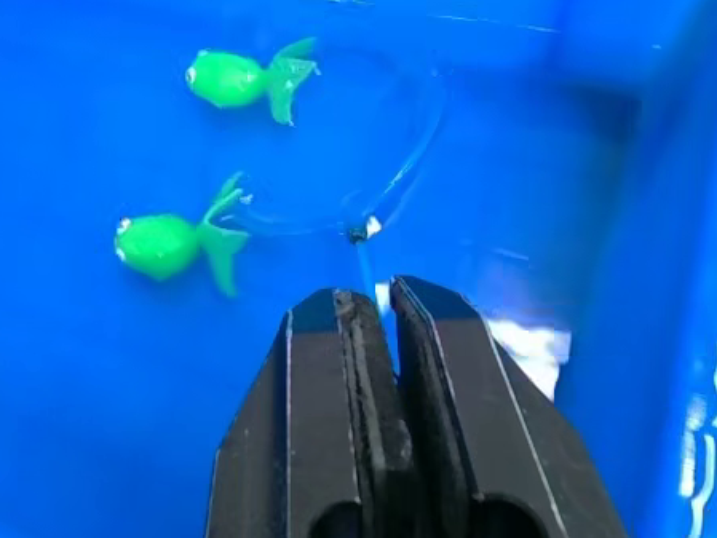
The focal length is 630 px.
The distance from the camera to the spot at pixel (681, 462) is 8.9 cm.
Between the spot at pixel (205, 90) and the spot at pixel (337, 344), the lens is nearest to the spot at pixel (337, 344).
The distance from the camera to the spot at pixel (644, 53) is 17.2 cm.
